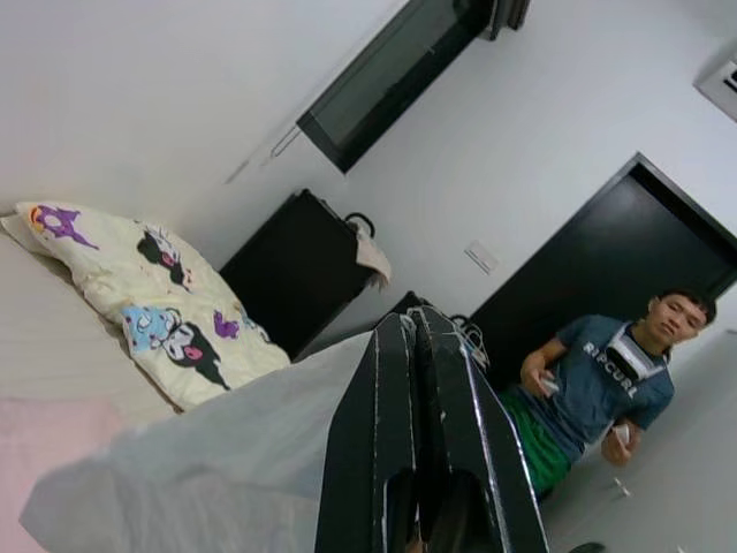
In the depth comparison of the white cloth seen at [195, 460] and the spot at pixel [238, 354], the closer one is the white cloth seen at [195, 460].
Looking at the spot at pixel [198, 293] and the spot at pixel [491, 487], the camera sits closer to the spot at pixel [491, 487].
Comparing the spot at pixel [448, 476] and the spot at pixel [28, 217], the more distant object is the spot at pixel [28, 217].
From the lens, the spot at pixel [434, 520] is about 6.9 cm away.
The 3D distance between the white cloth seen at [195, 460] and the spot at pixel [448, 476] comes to 8.5 cm.
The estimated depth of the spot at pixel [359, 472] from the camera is 6.8 cm.
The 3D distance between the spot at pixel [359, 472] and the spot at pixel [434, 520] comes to 1.4 cm.
